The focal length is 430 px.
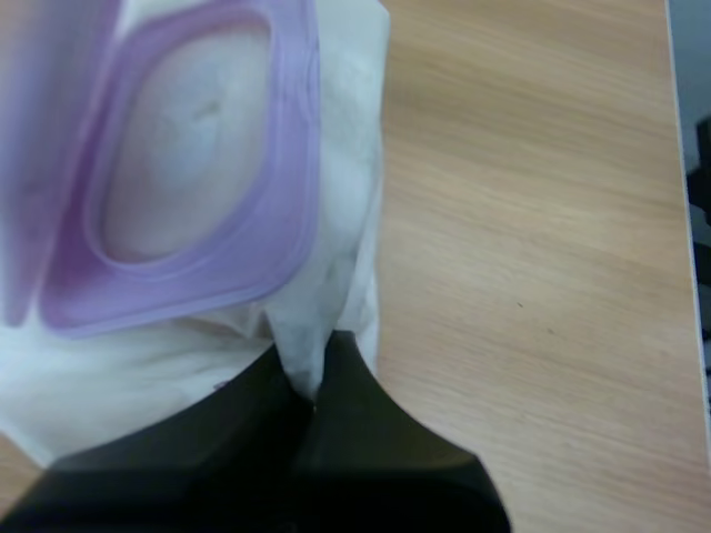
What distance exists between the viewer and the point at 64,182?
201 mm

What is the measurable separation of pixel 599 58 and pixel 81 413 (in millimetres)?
331

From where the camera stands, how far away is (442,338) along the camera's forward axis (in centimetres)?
17.8

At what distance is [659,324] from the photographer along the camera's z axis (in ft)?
0.64

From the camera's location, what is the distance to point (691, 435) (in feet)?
0.58

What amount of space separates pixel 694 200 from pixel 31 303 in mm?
325

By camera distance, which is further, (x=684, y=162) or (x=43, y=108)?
(x=684, y=162)

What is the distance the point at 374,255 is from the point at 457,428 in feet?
0.25

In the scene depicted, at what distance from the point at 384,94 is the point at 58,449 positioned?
21.1 cm

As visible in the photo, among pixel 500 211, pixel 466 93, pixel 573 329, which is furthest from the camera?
pixel 466 93

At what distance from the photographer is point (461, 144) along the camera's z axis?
8.82 inches

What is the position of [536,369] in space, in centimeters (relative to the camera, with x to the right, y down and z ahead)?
(7.1, 4.3, 17.8)

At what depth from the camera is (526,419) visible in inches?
6.65

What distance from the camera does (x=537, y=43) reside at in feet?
0.88

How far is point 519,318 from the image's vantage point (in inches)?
7.37

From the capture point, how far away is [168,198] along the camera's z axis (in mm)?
194

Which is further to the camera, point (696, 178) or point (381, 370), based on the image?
point (696, 178)

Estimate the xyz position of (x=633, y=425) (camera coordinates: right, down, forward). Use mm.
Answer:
(110, 66, 174)

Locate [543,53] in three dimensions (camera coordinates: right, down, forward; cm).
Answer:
(11.2, -13.1, 26.5)

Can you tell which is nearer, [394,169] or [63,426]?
[63,426]

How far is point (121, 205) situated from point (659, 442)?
0.25 meters

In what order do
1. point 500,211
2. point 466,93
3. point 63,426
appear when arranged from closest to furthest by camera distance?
point 63,426 < point 500,211 < point 466,93

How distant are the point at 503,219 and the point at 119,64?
8.64 inches
